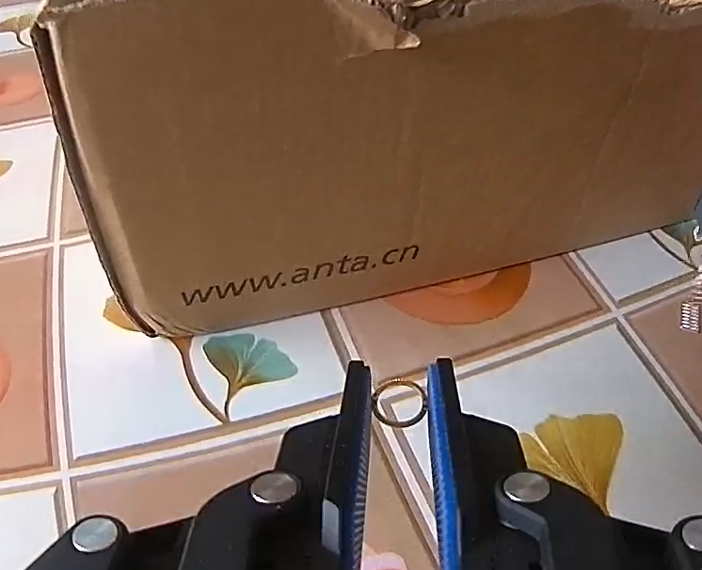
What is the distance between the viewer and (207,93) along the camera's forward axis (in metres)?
0.121

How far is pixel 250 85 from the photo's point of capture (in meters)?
0.122

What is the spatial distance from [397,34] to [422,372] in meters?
0.105

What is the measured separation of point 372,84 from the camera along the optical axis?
131 millimetres

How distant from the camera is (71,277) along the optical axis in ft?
0.657

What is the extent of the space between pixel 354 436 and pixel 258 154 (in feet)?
0.247

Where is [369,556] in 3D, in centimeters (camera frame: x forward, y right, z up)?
(14.2, 0.4, -7.3)

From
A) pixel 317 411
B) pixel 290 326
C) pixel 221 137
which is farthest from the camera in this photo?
pixel 290 326

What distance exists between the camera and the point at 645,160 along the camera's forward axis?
7.38 inches

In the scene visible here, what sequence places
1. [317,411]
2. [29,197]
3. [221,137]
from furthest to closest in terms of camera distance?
[29,197] → [317,411] → [221,137]

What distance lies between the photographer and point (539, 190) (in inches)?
7.16

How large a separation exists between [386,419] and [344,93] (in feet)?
0.310

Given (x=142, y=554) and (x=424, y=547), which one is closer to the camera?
(x=142, y=554)

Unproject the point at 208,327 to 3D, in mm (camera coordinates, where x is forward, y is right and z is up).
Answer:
(185, -47, -14)

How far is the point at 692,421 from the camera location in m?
0.167

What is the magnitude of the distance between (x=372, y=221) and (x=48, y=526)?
133mm

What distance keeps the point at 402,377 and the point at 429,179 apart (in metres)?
0.063

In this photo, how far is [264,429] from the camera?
0.167 m

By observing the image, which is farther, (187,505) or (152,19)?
(187,505)

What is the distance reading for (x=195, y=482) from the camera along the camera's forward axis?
154 mm

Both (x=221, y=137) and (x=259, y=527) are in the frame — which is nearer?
(x=259, y=527)

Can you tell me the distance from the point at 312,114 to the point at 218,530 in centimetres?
9.6

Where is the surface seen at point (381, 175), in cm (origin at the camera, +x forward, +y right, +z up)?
(15.6, 0.8, 3.0)
